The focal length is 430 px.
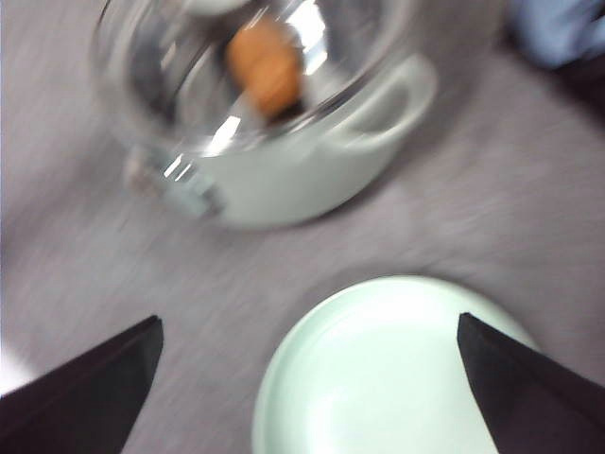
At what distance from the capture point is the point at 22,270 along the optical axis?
0.43 m

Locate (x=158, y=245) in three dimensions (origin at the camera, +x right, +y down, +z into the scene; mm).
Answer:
(-147, 19, 413)

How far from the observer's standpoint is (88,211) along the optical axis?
0.45 metres

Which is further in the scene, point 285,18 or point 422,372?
point 285,18

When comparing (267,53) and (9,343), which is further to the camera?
(9,343)

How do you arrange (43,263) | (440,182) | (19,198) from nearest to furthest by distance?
(440,182) < (43,263) < (19,198)

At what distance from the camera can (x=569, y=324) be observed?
31.5 cm

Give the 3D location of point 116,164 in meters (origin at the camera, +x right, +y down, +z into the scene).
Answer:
(-0.210, -0.067, 0.465)

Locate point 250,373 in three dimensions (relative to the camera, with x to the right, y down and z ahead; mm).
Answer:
(-49, 119, 347)

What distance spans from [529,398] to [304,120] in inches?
8.20

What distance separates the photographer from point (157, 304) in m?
0.39

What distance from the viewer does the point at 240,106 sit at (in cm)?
43.1

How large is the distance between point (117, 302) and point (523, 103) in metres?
0.41

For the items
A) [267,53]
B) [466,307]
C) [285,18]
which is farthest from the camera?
[285,18]

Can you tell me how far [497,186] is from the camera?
0.37 metres

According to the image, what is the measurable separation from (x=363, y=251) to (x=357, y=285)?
0.04 metres

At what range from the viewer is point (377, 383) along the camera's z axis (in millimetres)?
318

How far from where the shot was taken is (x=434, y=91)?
1.372 ft

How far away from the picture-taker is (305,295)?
14.27 inches

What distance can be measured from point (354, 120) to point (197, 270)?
0.21 meters

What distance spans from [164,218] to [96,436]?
353 millimetres

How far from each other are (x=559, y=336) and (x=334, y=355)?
0.17 m

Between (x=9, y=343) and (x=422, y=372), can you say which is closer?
(x=422, y=372)
